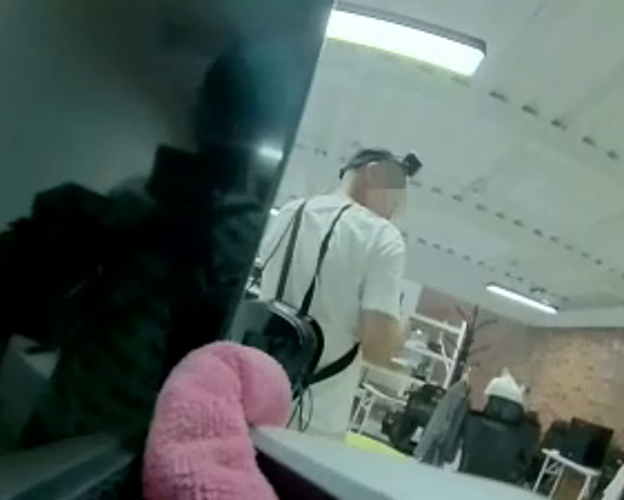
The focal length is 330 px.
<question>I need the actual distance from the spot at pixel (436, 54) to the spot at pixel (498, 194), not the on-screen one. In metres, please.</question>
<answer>2.18 m</answer>
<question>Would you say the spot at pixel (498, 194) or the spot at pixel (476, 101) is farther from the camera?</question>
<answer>the spot at pixel (498, 194)</answer>
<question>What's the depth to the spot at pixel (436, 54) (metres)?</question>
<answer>1.43 m</answer>
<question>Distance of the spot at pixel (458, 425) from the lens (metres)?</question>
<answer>2.33 m</answer>
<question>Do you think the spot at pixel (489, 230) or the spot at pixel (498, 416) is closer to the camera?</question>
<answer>the spot at pixel (498, 416)</answer>
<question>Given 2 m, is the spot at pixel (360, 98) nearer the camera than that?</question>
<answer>nope</answer>
